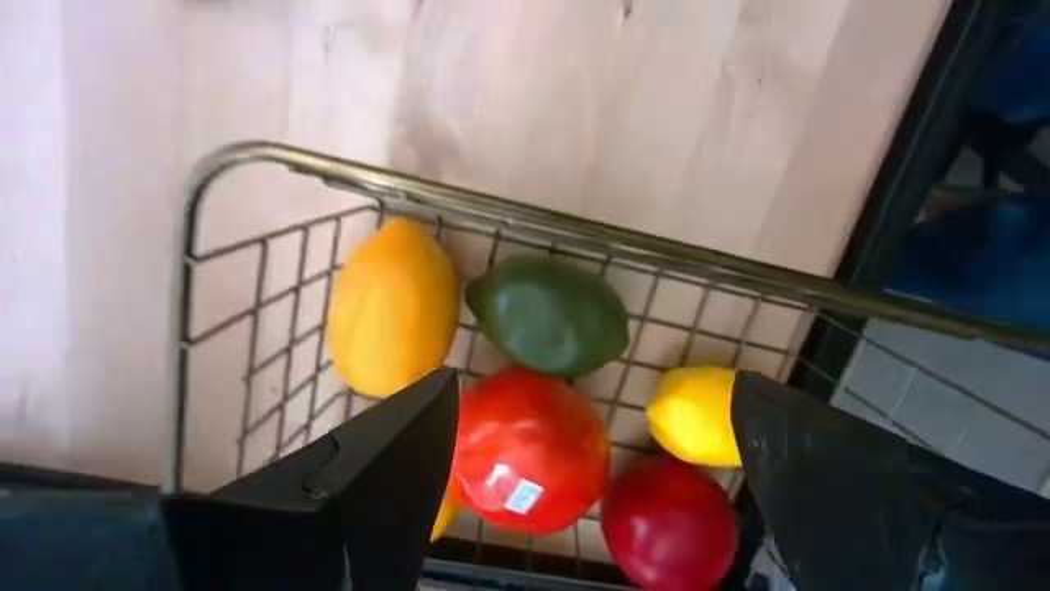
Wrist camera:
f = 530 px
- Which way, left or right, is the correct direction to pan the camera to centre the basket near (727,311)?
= right
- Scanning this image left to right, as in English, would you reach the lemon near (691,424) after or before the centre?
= after
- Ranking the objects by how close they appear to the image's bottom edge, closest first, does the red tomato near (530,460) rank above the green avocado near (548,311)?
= yes
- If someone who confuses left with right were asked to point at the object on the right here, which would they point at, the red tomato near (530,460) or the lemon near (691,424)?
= the red tomato
